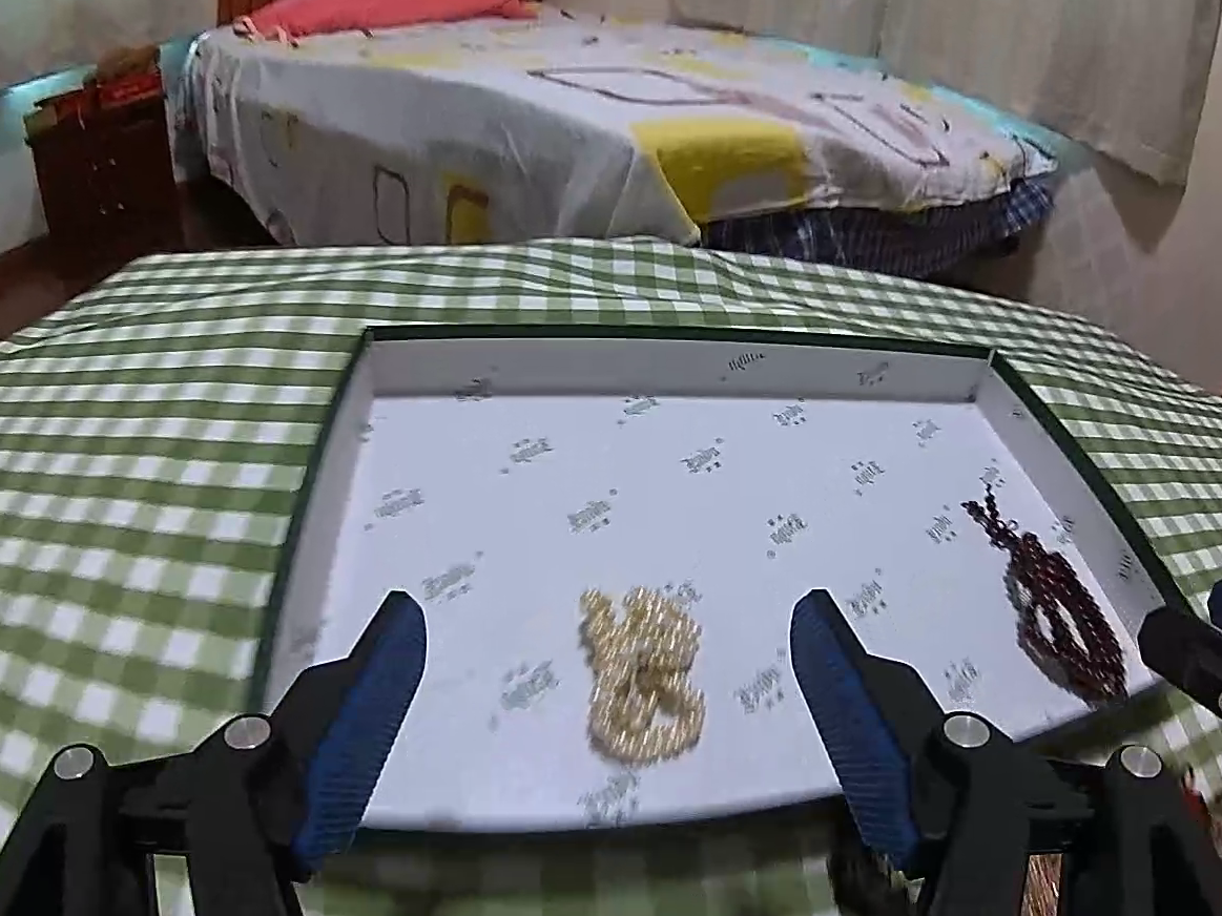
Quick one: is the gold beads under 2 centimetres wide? nope
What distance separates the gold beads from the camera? ~18.6 centimetres
